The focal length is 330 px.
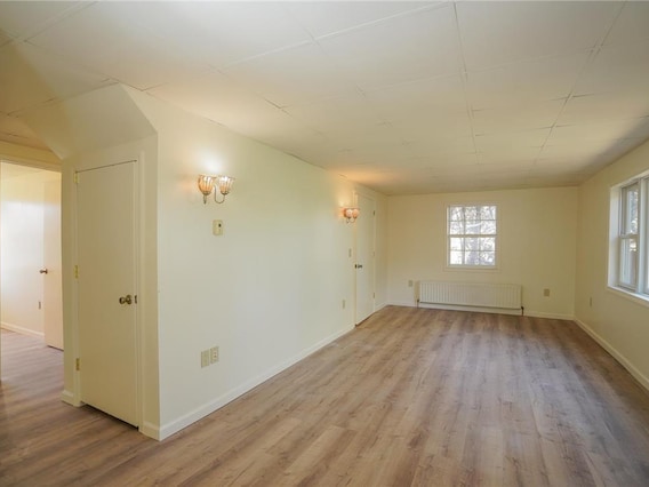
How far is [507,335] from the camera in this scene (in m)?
4.74

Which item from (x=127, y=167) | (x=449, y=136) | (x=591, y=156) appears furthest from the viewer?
(x=591, y=156)

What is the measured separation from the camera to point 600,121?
8.52 feet

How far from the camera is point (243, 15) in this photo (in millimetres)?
1436

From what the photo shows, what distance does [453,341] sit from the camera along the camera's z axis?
4529 millimetres

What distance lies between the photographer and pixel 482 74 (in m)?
1.89

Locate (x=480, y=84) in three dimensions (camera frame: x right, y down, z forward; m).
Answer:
(0.97, -0.98, 2.01)

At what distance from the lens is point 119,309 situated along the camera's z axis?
2571mm

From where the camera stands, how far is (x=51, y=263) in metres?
4.45

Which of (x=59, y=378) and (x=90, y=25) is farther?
(x=59, y=378)

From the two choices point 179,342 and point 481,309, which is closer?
point 179,342

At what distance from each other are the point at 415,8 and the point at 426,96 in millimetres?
888

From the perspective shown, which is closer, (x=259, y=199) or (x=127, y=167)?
(x=127, y=167)

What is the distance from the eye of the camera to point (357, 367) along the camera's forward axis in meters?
3.65

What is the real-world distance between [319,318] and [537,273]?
424 centimetres

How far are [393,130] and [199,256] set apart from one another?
76.4 inches

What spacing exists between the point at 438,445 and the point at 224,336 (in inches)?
72.7

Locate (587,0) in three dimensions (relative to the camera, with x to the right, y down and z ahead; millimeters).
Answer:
(1057, -973, 1284)

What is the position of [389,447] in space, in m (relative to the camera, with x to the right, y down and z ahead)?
(0.44, 1.38, 2.23)

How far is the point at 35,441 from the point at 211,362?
119 centimetres

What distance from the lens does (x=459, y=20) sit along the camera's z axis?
143 centimetres

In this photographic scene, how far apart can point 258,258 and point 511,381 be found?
2.78 meters

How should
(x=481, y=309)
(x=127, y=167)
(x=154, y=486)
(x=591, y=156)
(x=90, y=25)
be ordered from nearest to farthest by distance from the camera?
(x=90, y=25)
(x=154, y=486)
(x=127, y=167)
(x=591, y=156)
(x=481, y=309)
